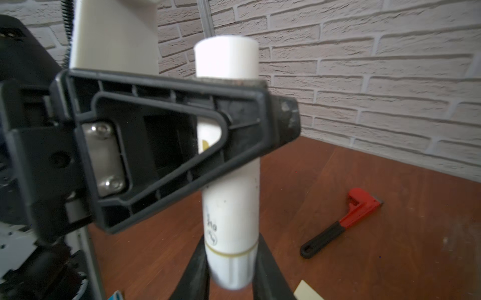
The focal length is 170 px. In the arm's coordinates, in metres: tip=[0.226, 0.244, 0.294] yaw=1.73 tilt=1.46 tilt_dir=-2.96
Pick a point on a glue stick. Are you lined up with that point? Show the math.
Glue stick: at (232, 207)
Going straight down, the gripper lands at: (228, 242)
Gap right in the picture ~ 0.009 m
Gap up in the picture ~ -0.011 m (as if seen from straight overhead; perspective puts the point's pixel above the landing spot)
Picture right, in the arm's axes = (cos(yaw), sin(yaw)) = (cos(1.73), sin(1.73)) = (-0.159, 0.987)
Picture up, in the arm's axes = (-sin(yaw), cos(yaw)) = (-0.987, -0.159)
Move = gap right * picture right + gap up * picture up = 0.009 * (-0.159, 0.987) + (-0.011) * (-0.987, -0.159) = (0.009, 0.011) m
Target = tip + move = (0.226, 0.244) + (0.009, 0.011) = (0.235, 0.255) m
Distance to move = sqrt(0.009**2 + 0.011**2) = 0.014 m
Lined up (within 0.02 m)? 0.014 < 0.02, so yes
